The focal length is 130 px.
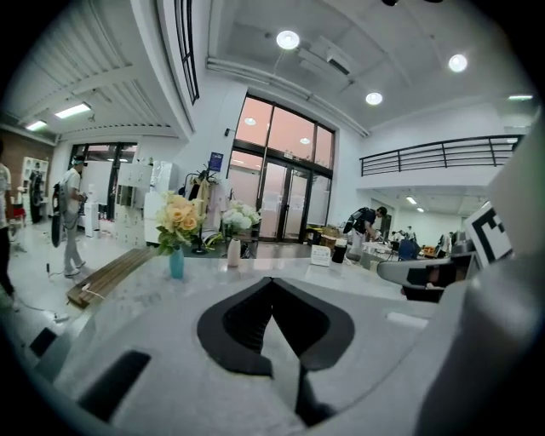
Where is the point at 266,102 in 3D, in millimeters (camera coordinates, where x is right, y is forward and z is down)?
(-206, 3402, -3626)

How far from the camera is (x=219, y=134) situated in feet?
9.153

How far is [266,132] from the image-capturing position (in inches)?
137.75

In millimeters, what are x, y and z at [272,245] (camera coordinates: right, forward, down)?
(12, 3543, 883)

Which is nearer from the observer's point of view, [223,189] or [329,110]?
[223,189]

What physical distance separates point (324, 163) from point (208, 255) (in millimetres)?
4647

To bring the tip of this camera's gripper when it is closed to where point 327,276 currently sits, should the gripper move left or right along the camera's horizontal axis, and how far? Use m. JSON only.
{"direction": "right", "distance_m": 0.269}

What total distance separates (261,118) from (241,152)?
1.324 meters

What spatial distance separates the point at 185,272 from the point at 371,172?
19.520 ft

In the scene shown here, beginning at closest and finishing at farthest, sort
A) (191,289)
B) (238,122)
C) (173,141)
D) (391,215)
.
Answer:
(191,289)
(173,141)
(238,122)
(391,215)

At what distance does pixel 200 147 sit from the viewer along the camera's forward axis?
2.652 m

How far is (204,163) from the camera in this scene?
2729 mm

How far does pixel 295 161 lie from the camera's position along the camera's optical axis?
12.464ft

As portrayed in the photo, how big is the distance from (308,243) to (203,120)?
4.678 meters

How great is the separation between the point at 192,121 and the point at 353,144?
224.82 inches

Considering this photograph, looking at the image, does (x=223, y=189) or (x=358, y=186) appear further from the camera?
(x=358, y=186)

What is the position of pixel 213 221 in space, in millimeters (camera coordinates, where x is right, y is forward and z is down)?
(-1326, 2736, 171)

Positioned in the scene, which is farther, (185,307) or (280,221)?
(280,221)

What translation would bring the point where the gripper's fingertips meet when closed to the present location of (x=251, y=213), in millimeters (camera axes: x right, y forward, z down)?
(-89, 383, -57)

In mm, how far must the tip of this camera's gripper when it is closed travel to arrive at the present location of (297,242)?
4193

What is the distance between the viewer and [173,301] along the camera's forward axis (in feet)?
0.884

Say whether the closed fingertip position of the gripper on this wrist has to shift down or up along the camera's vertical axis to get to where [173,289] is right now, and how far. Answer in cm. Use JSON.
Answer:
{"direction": "down", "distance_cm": 18.6}

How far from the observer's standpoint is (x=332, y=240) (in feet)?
10.999

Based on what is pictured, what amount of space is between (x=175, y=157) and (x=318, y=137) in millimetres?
4637

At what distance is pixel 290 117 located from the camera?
3.788 meters

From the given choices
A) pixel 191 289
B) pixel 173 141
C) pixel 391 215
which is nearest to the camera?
pixel 191 289

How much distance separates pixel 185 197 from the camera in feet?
8.463
